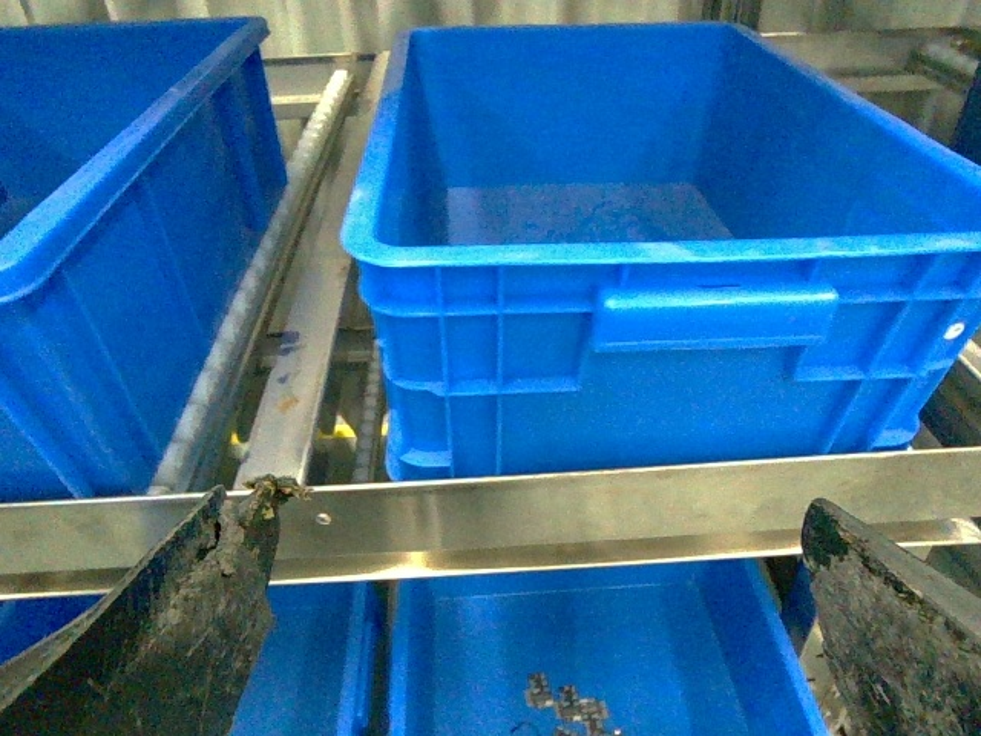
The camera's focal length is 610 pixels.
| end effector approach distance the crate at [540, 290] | 18.1 cm |
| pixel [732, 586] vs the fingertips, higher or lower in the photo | lower |
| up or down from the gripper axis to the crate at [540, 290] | down |
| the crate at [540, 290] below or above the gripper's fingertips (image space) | above |
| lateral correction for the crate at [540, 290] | right |
